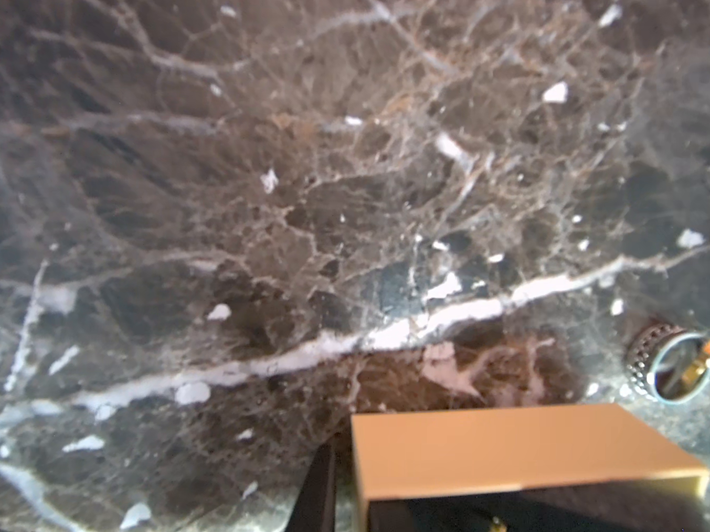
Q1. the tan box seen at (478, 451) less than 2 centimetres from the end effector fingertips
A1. No.

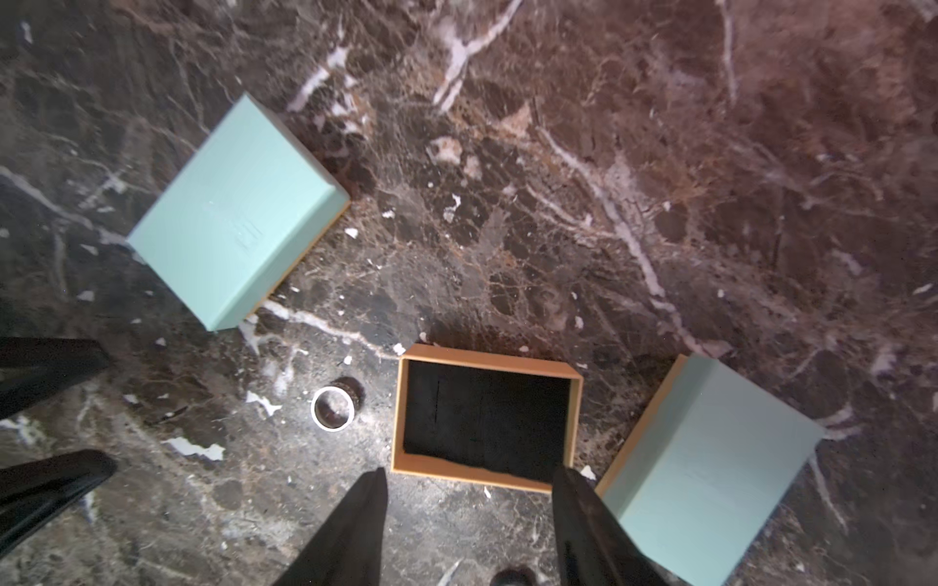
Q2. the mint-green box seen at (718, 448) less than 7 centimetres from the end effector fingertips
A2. No.

